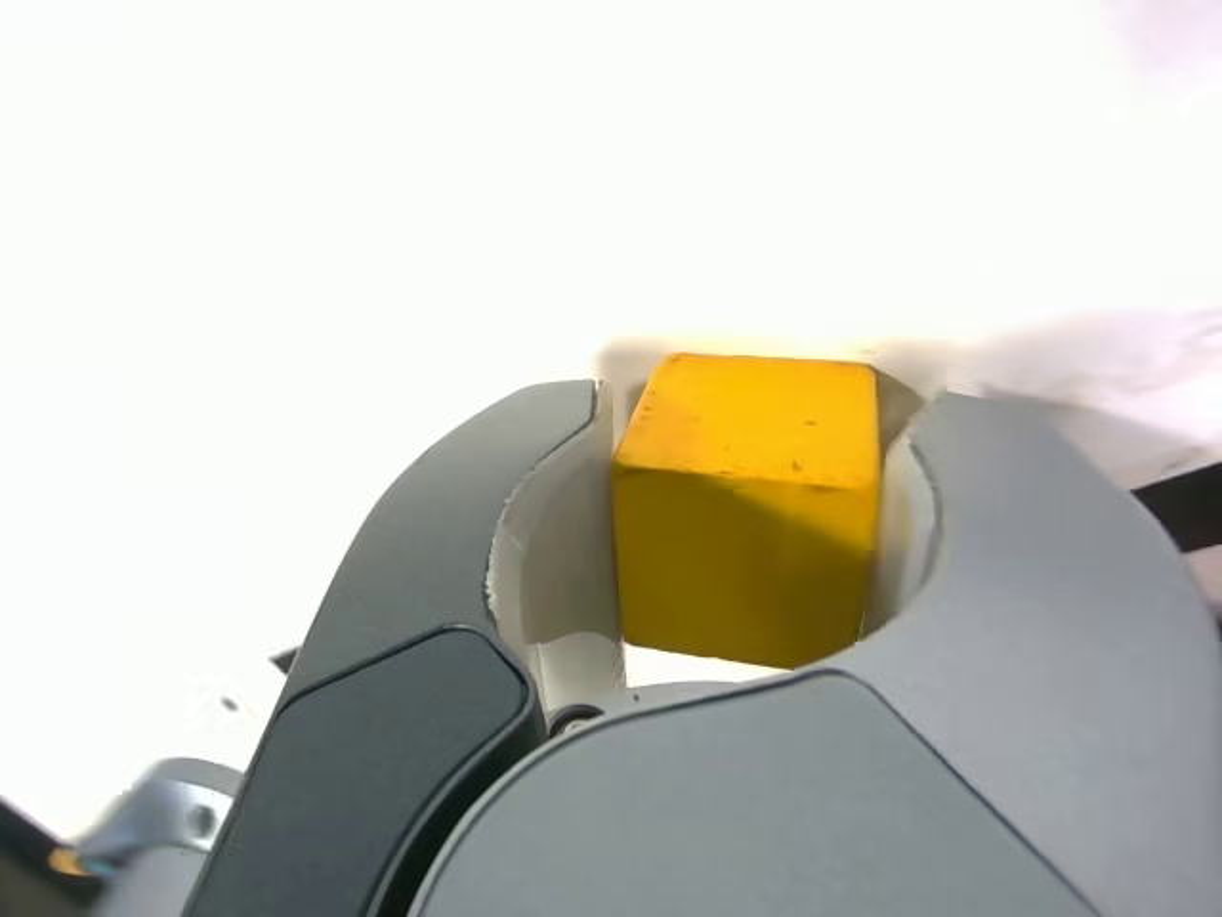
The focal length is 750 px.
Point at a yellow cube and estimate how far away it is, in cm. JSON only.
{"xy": [747, 503], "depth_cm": 10.8}
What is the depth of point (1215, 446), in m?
0.128
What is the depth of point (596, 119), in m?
0.126
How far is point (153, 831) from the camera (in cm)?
30.0
